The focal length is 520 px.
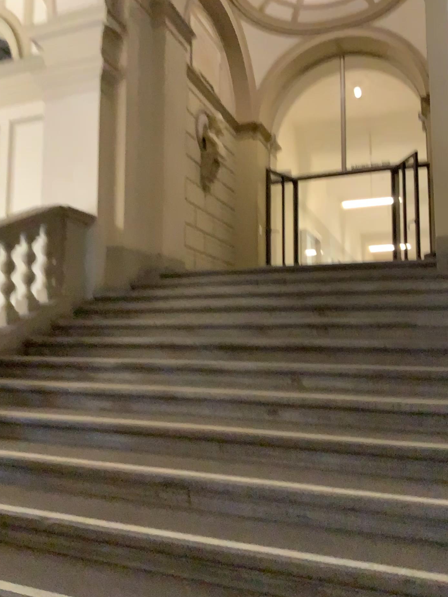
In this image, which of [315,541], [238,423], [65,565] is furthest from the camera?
[238,423]

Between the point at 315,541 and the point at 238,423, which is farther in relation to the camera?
the point at 238,423

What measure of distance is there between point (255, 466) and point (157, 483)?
1.52ft

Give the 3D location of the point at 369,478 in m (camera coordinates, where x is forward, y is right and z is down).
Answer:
(2.19, 0.61, 0.76)

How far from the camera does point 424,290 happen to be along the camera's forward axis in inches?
153

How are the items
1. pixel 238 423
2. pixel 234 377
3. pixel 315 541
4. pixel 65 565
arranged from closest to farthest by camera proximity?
1. pixel 315 541
2. pixel 65 565
3. pixel 238 423
4. pixel 234 377

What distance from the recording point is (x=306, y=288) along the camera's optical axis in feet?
14.3

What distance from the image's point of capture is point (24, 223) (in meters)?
4.41

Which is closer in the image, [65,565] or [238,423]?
[65,565]

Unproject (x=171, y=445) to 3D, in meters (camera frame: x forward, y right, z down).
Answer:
(2.67, -0.27, 0.76)

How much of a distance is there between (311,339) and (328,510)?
159 cm

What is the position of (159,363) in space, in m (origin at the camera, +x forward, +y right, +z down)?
(3.57, -0.45, 0.45)

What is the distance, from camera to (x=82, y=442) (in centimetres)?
277

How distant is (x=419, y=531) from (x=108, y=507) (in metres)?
1.25

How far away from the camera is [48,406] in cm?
316

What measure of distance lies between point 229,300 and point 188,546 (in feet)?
8.75

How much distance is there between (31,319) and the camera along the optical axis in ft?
14.5

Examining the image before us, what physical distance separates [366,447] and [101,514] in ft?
3.97

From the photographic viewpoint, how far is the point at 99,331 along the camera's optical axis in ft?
13.9

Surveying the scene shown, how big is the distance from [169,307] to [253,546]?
2872mm

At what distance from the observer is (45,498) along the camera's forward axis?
7.66 feet

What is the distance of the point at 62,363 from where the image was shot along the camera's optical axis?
3686 mm
